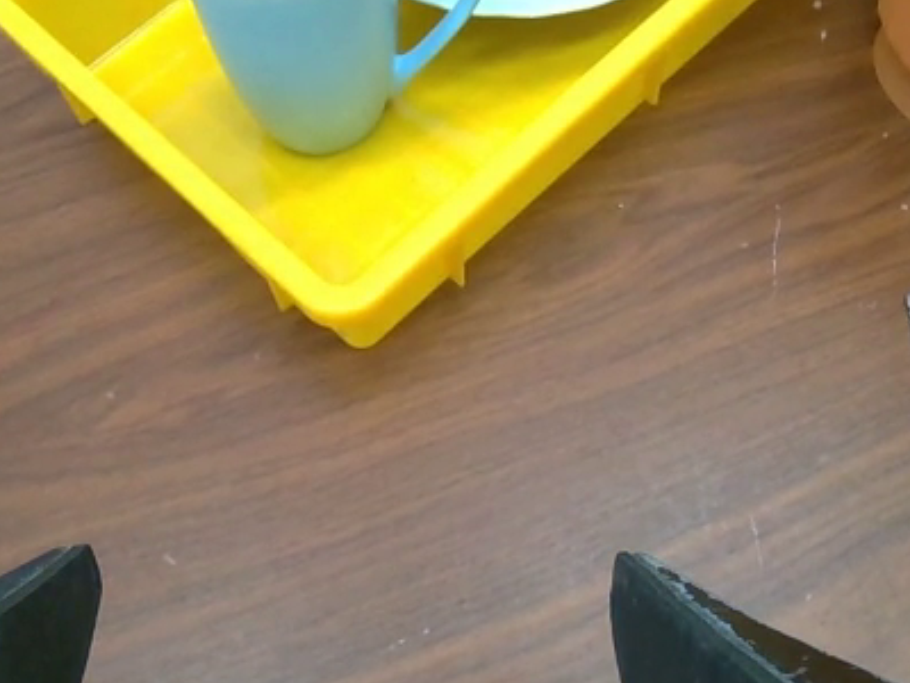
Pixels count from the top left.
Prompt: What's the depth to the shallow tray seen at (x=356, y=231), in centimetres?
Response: 39.1

